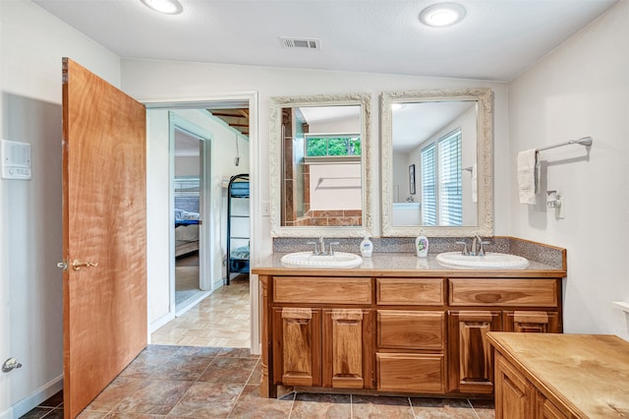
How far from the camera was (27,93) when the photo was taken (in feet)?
6.03

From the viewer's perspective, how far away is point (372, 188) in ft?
7.98

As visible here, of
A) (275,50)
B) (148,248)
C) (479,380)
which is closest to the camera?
(479,380)

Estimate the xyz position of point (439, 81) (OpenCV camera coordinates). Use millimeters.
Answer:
(923, -944, 2406)

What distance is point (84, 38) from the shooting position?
2.21 metres

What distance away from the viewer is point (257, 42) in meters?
2.09

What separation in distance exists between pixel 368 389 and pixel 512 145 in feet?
6.24

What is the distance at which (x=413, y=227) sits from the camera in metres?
2.41

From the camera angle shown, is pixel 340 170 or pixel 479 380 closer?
pixel 479 380

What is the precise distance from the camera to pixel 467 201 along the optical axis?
2.38 meters

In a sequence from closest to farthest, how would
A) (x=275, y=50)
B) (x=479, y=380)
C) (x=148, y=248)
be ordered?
(x=479, y=380)
(x=275, y=50)
(x=148, y=248)

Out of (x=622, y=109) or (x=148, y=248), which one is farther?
(x=148, y=248)

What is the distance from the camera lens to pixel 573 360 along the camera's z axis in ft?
4.14

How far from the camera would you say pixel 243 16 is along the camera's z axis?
1.78 m

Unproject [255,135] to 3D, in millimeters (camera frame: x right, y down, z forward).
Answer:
(-454, -566, 2494)

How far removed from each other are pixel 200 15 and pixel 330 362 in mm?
2099

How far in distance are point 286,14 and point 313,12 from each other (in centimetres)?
15

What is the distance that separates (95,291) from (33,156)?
33.6 inches

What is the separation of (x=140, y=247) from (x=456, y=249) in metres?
2.39

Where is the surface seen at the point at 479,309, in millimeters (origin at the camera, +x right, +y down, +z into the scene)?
(938, 568, 1861)

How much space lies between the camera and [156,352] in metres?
2.58

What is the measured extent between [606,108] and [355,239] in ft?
5.14

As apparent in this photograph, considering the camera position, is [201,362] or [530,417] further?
[201,362]
